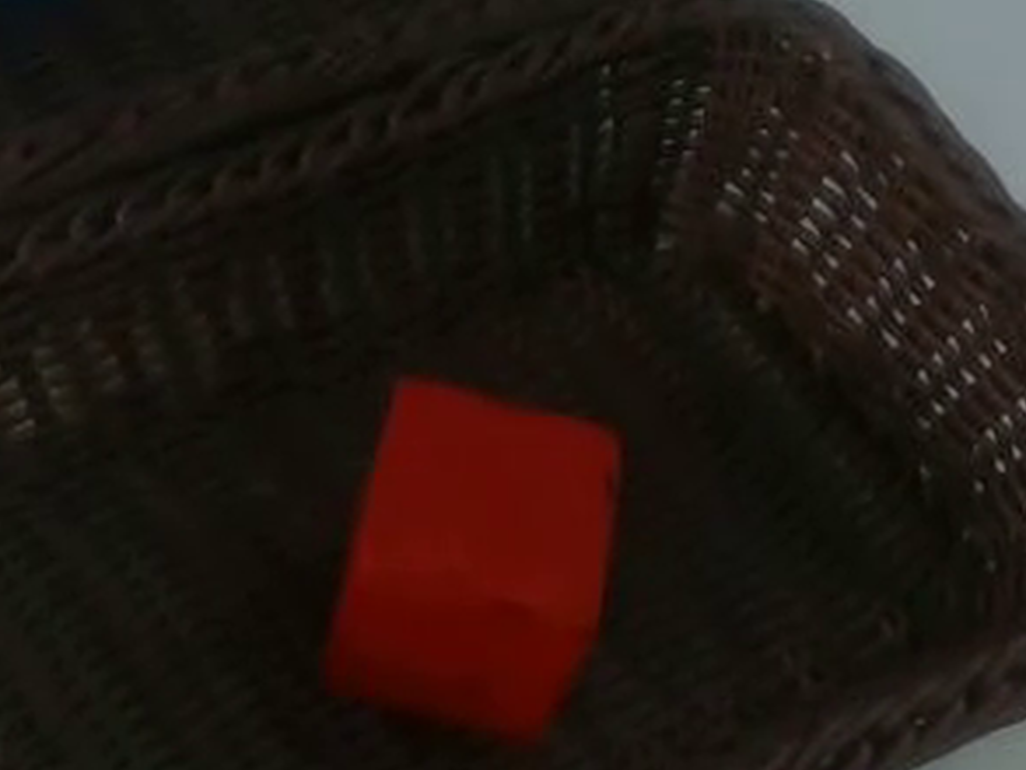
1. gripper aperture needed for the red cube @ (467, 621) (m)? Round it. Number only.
0.05
